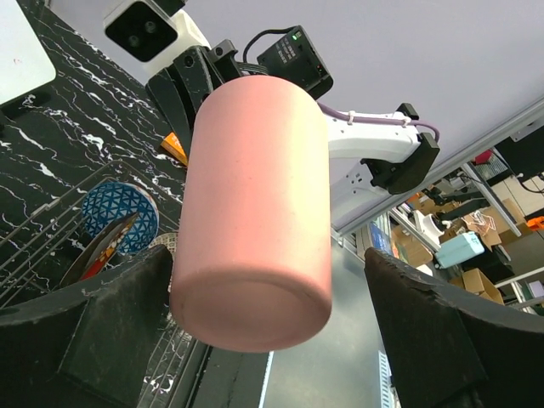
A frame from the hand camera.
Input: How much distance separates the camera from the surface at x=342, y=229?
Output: 105.3 centimetres
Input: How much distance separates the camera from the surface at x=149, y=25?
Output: 24.5 centimetres
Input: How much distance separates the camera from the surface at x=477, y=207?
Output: 139.1 centimetres
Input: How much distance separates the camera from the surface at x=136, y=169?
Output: 68.4 centimetres
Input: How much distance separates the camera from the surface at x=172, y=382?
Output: 50.7 centimetres
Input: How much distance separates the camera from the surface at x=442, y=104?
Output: 79.1 centimetres
